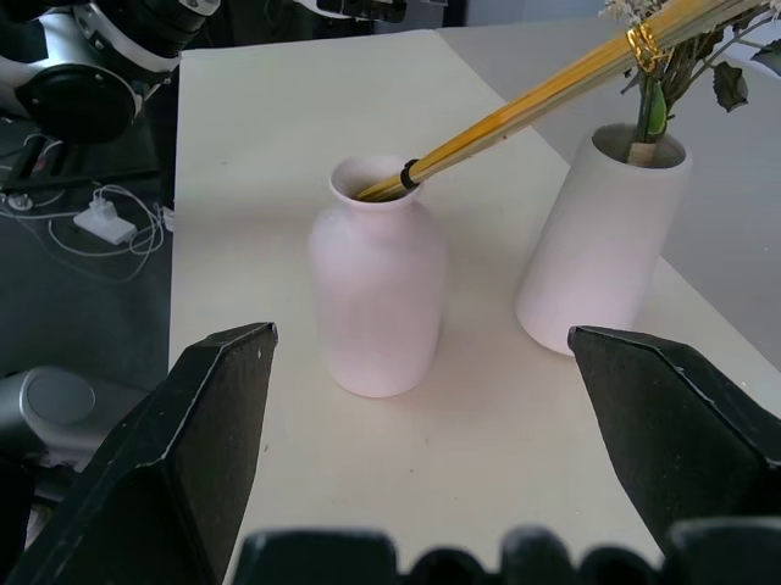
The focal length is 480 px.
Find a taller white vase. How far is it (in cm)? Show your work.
Position in the image: (590, 271)
Edges: (548, 219), (656, 260)
Size in pixels = √((656 − 548)² + (260 − 219)²) = 116 px
Actual size ≈ 7.0 cm
Depth = focal length × actual size ÷ size in pixels = 480 × 7.0 ÷ 116 = 29.0 cm
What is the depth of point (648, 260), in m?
0.287
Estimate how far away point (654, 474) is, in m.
0.075
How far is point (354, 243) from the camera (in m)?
0.236
